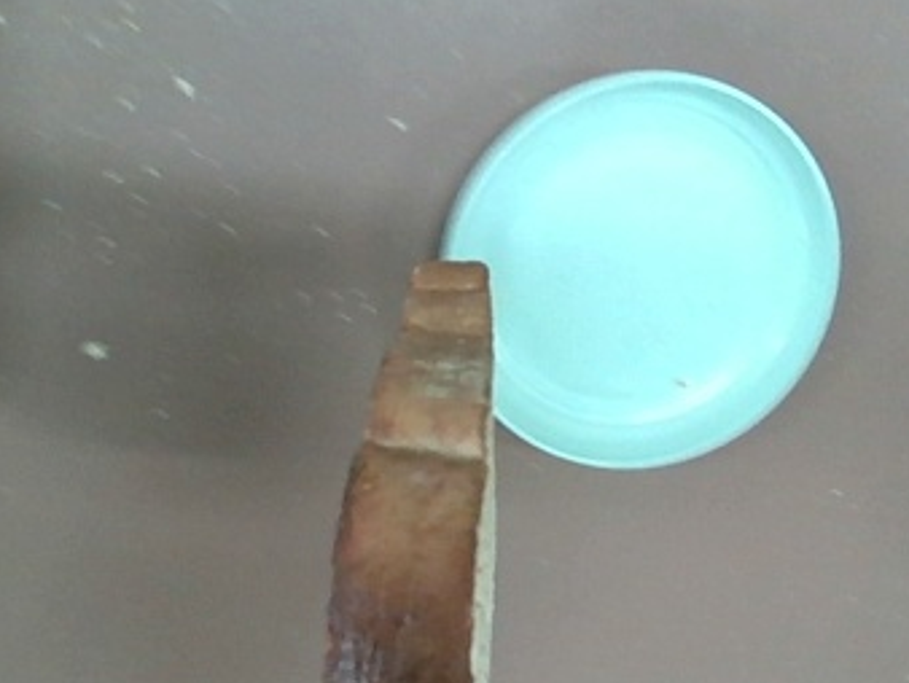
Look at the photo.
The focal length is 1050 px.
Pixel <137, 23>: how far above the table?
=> 0.0 inches
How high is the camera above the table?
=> 20.0 inches
